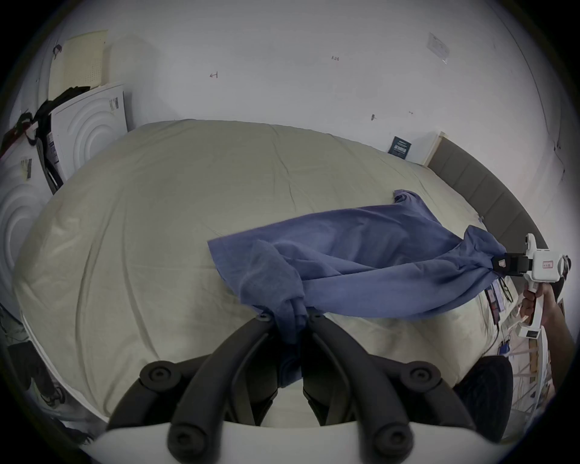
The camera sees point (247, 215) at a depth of 0.29 metres.
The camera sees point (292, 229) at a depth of 0.28 metres.
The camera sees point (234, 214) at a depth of 0.29 metres.
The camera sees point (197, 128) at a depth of 0.60 metres.
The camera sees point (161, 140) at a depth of 0.48 metres.
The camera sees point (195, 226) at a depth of 0.26 metres.
